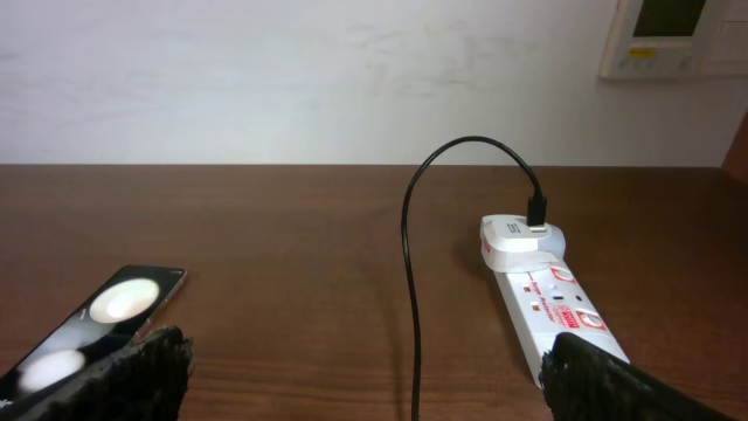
Tell me the along-axis distance from the gripper's tips to the phone. Tell me briefly.
Answer:
I'd say 17.9 cm.
Gripper needs to go left or right to reach the phone? Tell me briefly.
Answer:
Left, as far as I can tell.
